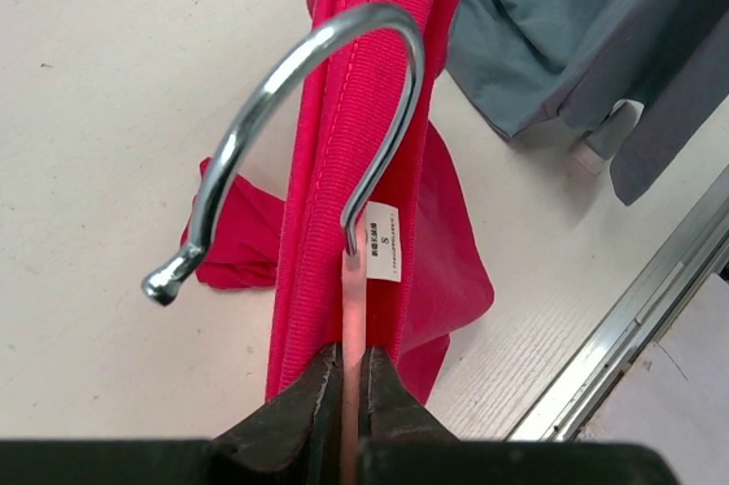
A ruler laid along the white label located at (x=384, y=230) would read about 2.3 cm.
